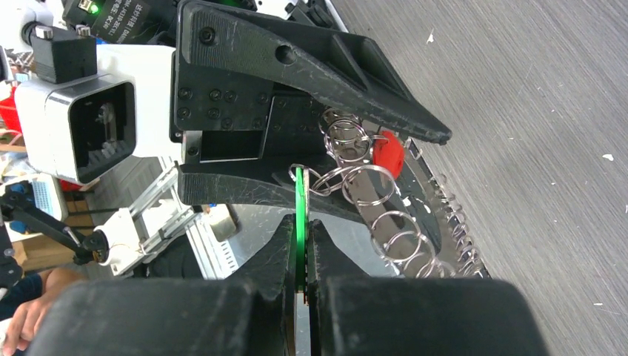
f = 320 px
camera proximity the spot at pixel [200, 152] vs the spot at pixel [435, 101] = spot at pixel [200, 152]
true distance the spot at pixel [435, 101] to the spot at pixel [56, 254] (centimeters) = 309.1
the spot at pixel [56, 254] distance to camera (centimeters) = 252.9
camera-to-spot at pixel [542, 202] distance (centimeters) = 42.7
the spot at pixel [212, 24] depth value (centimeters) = 13.0
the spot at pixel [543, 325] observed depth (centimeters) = 43.5
